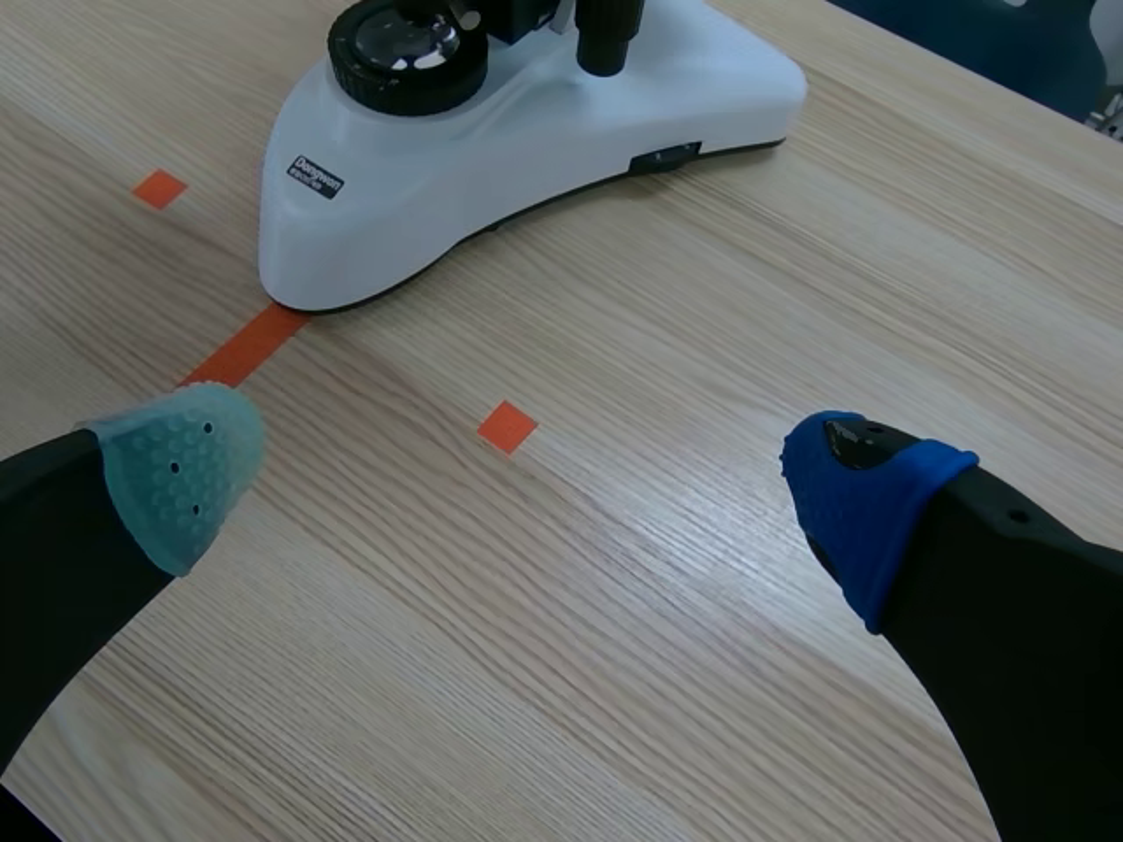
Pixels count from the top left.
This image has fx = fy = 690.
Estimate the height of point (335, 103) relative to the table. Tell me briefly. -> Its height is 2.7 inches.
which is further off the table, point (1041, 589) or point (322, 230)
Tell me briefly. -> It's point (1041, 589).
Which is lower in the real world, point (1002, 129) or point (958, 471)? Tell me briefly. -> Point (1002, 129) is lower.
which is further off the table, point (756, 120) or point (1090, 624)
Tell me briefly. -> Point (1090, 624) is higher.
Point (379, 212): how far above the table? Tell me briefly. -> It's 2.1 inches up.
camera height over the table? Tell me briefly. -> The camera is at 10.7 inches.
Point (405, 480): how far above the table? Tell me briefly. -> It's 0.0 inches up.
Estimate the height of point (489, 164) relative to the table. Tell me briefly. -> It's 2.0 inches up.
